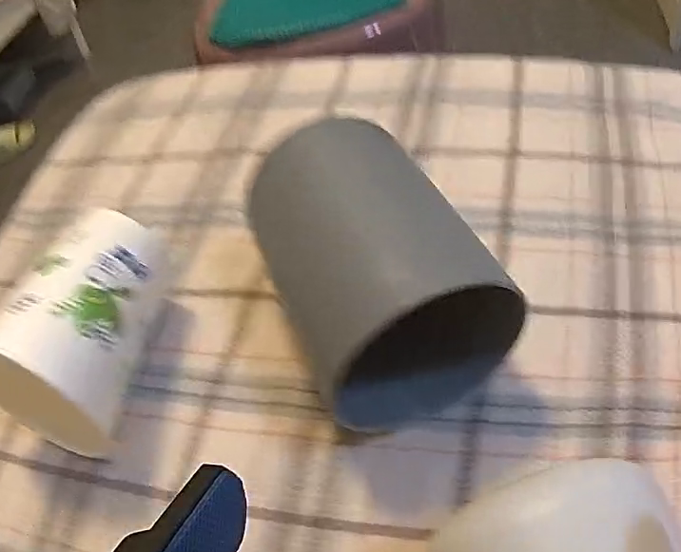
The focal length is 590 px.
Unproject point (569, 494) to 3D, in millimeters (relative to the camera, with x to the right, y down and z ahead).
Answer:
(51, 50, 120)

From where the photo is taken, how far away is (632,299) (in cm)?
21.6

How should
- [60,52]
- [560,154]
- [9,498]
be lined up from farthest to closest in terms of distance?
1. [60,52]
2. [560,154]
3. [9,498]

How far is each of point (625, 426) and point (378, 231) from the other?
0.367 ft

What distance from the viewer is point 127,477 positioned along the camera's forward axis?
0.21m

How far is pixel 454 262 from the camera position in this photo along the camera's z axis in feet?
0.53

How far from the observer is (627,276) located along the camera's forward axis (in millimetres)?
223

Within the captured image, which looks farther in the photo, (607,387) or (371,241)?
(607,387)

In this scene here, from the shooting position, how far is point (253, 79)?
0.36m

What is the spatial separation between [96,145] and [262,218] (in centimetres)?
21.2

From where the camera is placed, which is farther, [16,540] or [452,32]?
[452,32]

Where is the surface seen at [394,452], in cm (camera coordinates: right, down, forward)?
(1.8, 6.2, 20.0)

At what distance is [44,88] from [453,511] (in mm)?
1792

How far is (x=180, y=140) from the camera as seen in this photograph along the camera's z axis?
1.115 ft

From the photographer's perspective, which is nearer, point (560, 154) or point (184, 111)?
point (560, 154)

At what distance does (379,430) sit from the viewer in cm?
20.6

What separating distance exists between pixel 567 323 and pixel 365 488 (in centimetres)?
10.1

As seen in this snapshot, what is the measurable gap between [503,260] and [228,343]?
121mm

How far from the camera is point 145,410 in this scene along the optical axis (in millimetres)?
231

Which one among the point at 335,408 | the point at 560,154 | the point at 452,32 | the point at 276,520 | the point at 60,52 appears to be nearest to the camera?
the point at 335,408

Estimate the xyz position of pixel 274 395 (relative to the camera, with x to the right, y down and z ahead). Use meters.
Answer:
(-0.027, 0.046, 0.224)

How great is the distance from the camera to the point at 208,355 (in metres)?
0.24
